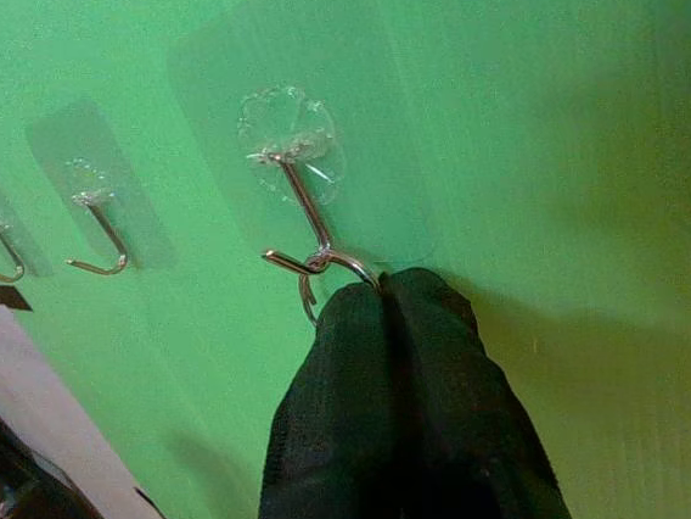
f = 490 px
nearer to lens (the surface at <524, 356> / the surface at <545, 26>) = the surface at <545, 26>
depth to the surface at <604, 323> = 8.2 centimeters
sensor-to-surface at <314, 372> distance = 7.2 centimeters
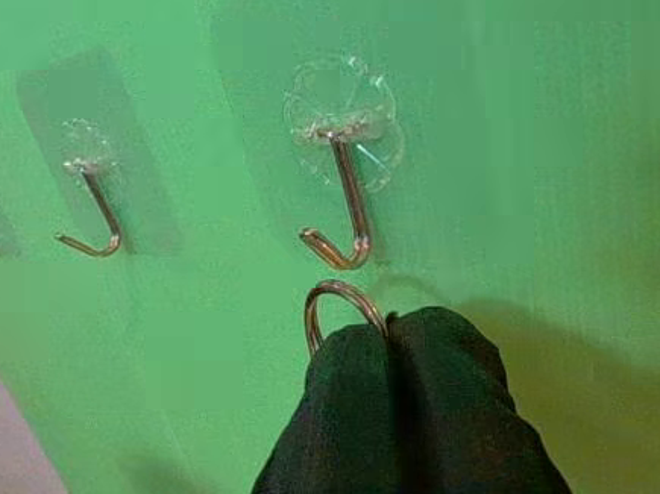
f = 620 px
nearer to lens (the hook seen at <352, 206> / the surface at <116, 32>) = the hook seen at <352, 206>
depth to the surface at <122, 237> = 17.5 centimeters
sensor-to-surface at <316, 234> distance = 12.0 centimeters
